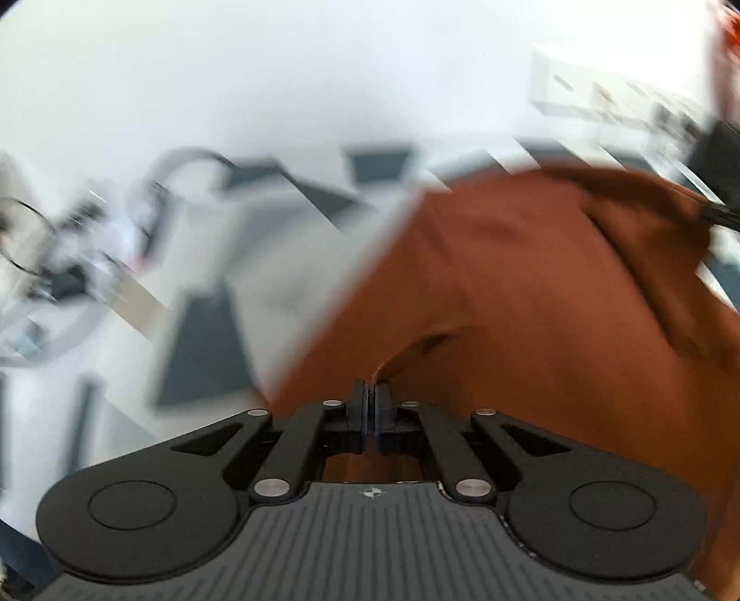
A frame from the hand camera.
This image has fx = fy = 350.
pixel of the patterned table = [204, 352]
